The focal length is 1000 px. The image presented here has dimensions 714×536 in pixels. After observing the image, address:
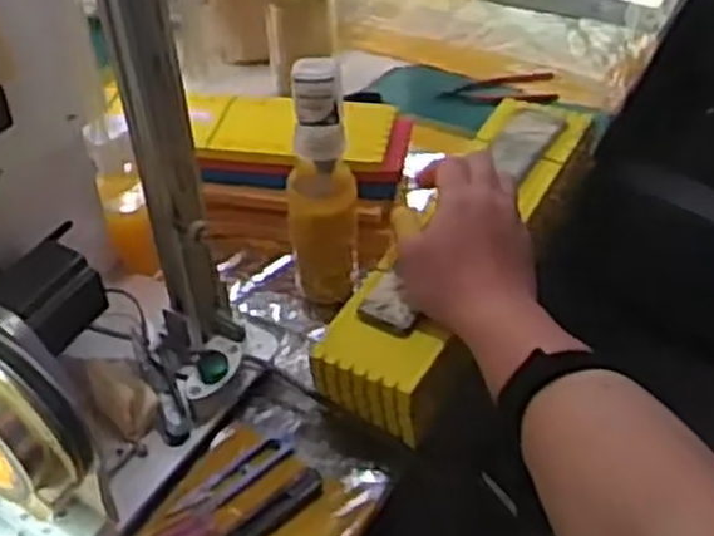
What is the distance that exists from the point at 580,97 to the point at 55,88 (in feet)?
1.96

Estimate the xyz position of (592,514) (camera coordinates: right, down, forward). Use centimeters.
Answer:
(11.6, 12.3, 52.2)

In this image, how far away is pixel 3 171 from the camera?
652 mm

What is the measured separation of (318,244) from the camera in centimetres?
80.6

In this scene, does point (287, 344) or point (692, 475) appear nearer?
point (692, 475)

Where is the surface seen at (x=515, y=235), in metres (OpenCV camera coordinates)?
(0.113, -0.024, 0.742)

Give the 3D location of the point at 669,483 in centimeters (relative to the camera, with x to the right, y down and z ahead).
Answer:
(14.7, 10.2, 49.9)

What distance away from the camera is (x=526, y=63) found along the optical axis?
1.11m

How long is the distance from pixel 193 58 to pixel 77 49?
0.49 m

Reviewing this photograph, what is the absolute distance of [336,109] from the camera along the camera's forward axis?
72.8 centimetres

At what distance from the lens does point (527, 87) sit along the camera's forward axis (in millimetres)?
1085

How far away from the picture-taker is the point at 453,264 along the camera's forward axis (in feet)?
2.31

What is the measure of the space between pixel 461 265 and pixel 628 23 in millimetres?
621

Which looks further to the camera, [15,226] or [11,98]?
[15,226]

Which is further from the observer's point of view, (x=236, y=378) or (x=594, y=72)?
(x=594, y=72)

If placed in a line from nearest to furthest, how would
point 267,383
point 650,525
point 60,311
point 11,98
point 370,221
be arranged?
point 650,525 → point 11,98 → point 60,311 → point 267,383 → point 370,221

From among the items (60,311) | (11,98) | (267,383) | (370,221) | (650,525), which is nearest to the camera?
(650,525)

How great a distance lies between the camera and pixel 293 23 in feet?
3.28

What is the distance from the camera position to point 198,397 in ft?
2.36

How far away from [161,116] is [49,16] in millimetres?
96

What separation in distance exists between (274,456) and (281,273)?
0.662 feet

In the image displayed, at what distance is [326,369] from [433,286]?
95 millimetres

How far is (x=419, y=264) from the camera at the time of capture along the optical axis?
716 mm
